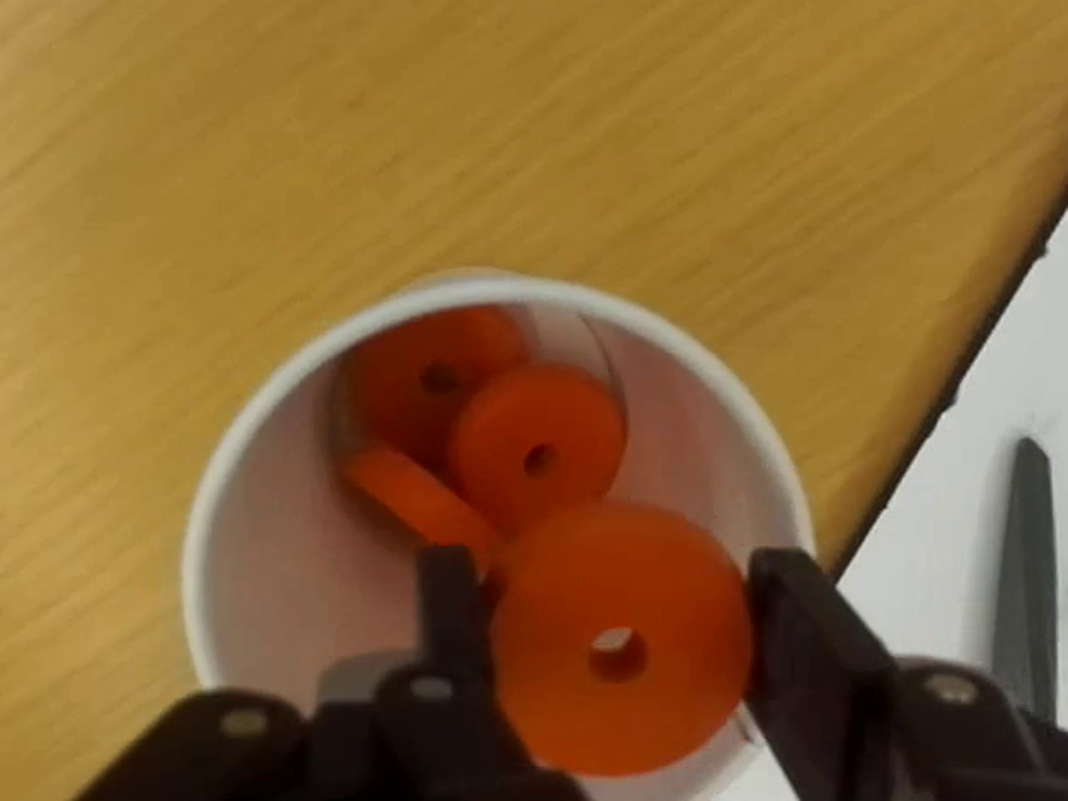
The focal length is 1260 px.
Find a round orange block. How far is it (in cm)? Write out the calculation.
Pixel: (624, 641)
Endpoints: (605, 501), (639, 773)
Size in the image = √((639 − 605)² + (773 − 501)²) = 274 px
True size ≈ 3.6 cm
Distance from the camera = focal length × true size ÷ size in the image = 1260 × 3.6 ÷ 274 = 16.6 cm
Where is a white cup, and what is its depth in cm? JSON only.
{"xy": [264, 619], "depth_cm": 19.8}
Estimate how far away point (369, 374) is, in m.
0.250
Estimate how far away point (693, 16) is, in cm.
25.0
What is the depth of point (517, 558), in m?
0.163
